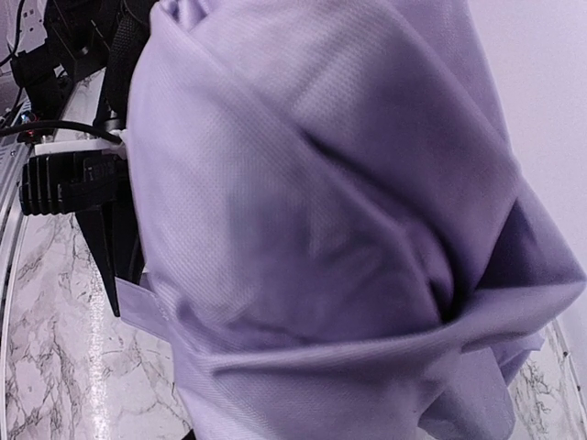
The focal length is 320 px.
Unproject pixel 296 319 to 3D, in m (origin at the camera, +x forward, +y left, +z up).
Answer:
(0.061, -0.002, -0.020)

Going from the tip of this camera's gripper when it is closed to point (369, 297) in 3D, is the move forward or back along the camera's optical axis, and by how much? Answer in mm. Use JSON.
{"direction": "back", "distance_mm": 34}

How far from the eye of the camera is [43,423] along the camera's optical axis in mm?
197

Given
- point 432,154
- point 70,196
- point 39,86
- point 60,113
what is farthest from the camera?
point 60,113

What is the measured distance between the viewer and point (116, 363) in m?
0.251

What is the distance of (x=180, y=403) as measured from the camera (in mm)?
241

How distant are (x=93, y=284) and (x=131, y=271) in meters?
0.159

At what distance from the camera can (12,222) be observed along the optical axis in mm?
312

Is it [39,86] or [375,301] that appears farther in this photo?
[39,86]

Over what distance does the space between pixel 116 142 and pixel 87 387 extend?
244mm

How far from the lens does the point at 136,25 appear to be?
136mm

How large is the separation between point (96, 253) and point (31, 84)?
44.2 centimetres

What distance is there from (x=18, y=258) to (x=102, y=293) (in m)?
0.136

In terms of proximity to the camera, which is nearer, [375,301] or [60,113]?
[375,301]

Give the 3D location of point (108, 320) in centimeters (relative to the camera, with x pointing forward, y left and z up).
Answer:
(27.4, 17.9, -10.3)

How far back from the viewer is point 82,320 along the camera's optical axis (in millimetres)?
267

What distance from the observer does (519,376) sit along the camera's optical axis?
11.41 inches

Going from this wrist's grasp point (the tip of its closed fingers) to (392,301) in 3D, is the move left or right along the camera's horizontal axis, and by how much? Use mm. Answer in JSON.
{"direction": "right", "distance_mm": 20}

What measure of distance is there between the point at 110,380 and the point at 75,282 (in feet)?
0.378

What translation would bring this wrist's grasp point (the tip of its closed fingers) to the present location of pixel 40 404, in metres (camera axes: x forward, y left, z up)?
(0.113, 0.241, -0.131)

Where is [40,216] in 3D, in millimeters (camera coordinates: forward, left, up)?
(324, 316, 2)

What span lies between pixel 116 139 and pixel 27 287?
0.278 metres

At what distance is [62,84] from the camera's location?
1.556 ft

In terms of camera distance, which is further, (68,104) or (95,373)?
(68,104)

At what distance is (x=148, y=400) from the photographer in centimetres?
23.8

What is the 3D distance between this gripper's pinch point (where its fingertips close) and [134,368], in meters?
0.233

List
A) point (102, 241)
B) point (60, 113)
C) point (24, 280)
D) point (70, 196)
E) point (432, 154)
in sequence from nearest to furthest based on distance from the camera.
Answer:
point (432, 154) < point (70, 196) < point (102, 241) < point (24, 280) < point (60, 113)
